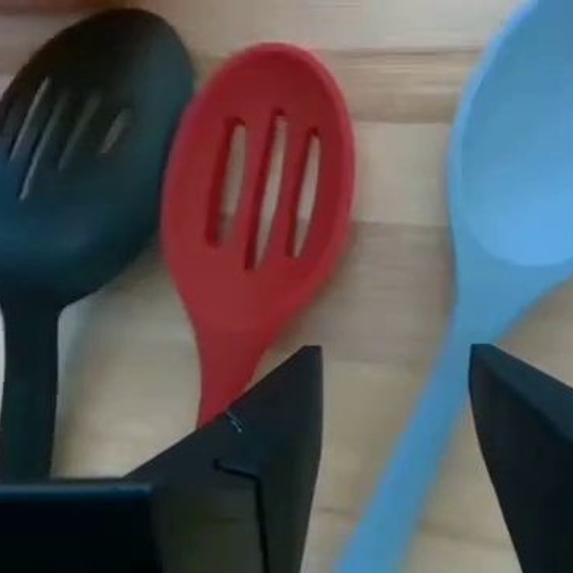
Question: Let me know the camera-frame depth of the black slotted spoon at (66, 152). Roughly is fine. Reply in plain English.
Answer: Close to 149 mm.

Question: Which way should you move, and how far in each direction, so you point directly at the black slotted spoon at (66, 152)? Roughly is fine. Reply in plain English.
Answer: It needs 95 mm to the left and 39 mm up.

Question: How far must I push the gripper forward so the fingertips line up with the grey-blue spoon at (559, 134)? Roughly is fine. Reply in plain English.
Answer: The grey-blue spoon at (559, 134): 46 mm.

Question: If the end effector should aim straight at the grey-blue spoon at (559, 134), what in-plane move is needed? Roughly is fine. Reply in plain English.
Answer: That's 43 mm to the right and 44 mm up.

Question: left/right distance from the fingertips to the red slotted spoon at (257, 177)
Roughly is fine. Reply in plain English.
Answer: About 41 mm to the left.

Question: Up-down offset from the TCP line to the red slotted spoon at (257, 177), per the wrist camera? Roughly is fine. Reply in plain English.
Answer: Just 30 mm up.

